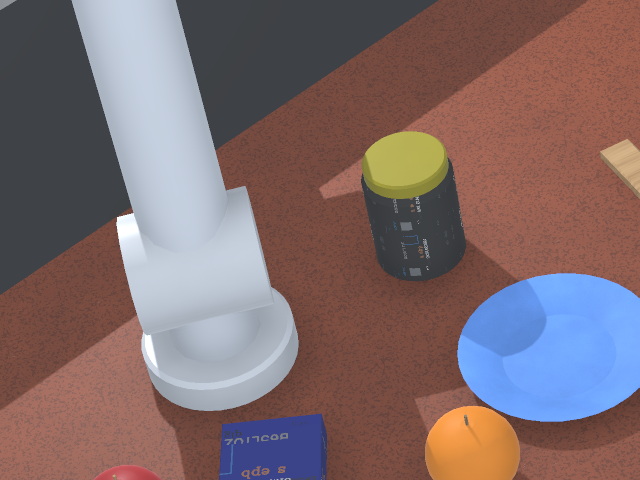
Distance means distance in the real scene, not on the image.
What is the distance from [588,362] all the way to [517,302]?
0.296ft

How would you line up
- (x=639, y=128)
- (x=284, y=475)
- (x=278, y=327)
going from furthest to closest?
(x=639, y=128)
(x=278, y=327)
(x=284, y=475)

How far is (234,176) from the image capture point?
2.03 m

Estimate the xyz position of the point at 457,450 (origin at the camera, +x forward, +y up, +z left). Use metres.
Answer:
(1.651, -0.164, -0.107)

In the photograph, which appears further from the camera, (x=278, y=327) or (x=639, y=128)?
(x=639, y=128)

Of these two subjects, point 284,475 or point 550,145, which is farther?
point 550,145

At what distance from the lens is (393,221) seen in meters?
1.83

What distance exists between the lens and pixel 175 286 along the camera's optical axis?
68.08 inches

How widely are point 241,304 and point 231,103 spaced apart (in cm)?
41.4

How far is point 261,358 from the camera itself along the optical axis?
1799mm

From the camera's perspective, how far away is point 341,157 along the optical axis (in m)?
2.02

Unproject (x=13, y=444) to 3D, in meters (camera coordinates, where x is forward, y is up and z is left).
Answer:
(1.825, -0.176, 0.264)

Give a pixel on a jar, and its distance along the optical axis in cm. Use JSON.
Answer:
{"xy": [413, 206], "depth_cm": 181.3}

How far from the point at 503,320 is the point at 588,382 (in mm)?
101

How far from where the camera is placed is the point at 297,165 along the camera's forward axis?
2024 millimetres

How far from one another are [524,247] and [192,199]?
342 mm

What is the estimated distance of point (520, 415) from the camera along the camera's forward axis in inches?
68.02

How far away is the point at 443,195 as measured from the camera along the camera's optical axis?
5.980ft
